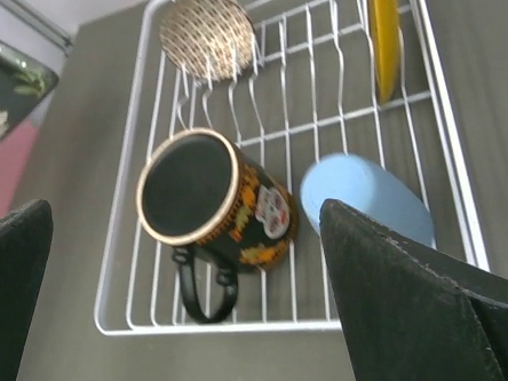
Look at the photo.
### If the camera photo were rotated 360 degrees, which side of the dark mug would the blue cup appear on: right or left?
(A) left
(B) right
B

### After a 90-degree clockwise rotation of the image, is the blue cup positioned below or above the dark mug?
(A) above
(B) below
B

